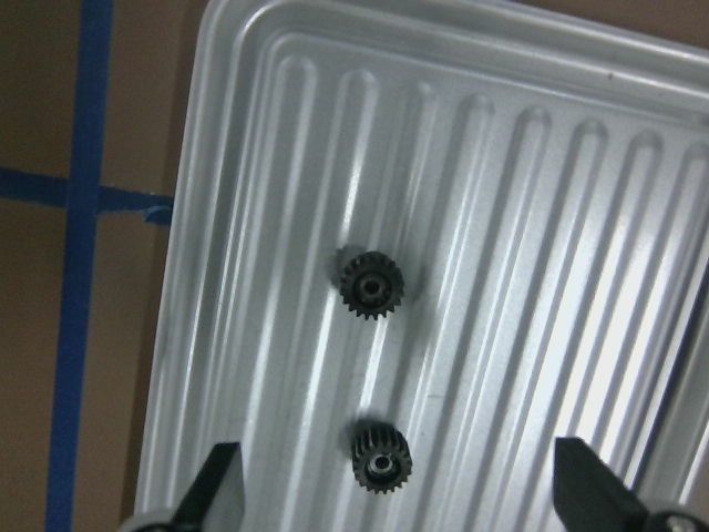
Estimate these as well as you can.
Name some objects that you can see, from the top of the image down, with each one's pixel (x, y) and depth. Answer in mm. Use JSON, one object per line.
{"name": "blue tape", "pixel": [89, 114], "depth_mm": 169}
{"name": "blue tape", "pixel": [29, 187], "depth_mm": 172}
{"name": "silver metal tray", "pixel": [417, 248], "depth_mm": 181}
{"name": "black gear", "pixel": [371, 284], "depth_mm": 174}
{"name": "black gear", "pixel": [380, 454], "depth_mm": 187}

